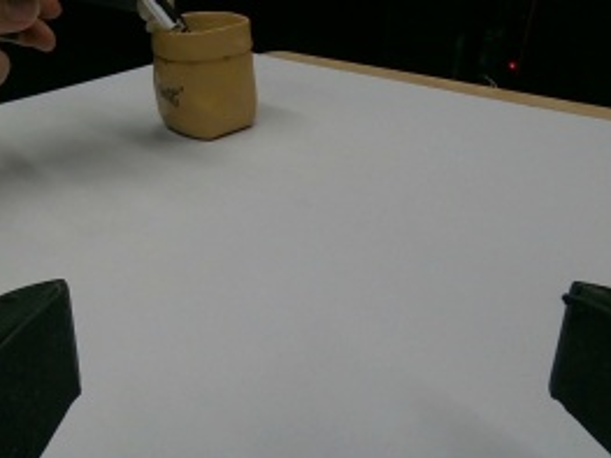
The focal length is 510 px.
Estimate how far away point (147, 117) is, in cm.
43.3
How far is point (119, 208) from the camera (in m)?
0.300
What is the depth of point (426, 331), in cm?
19.9
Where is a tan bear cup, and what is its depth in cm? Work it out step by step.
Pixel: (203, 56)
Opposite edges: (154, 79), (251, 71)
Size in pixels = √((251 - 154)² + (79 - 71)²) = 97 px
Real size ≈ 7.3 cm
Depth = focal length × real size / size in pixels = 510 × 7.3 / 97 = 38.4 cm
